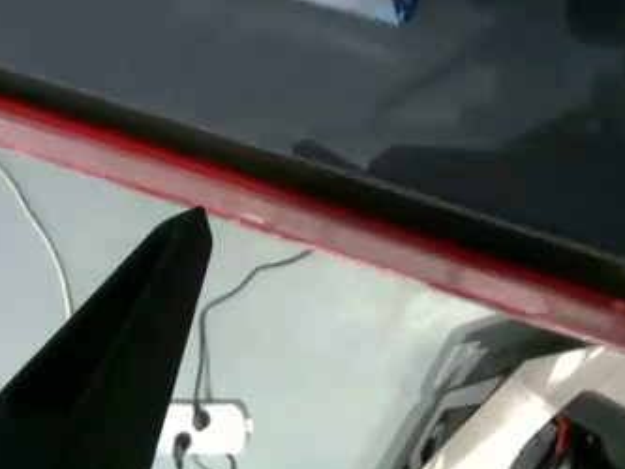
depth margin point (417, 385) over point (106, 87) ... 0.951 m
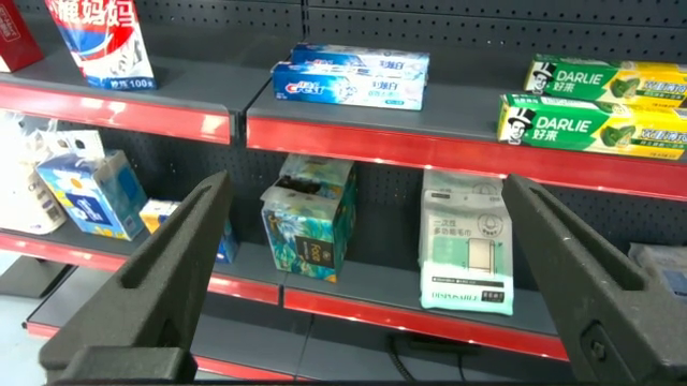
depth margin point (391, 34) over point (557, 61) ... 0.155 m
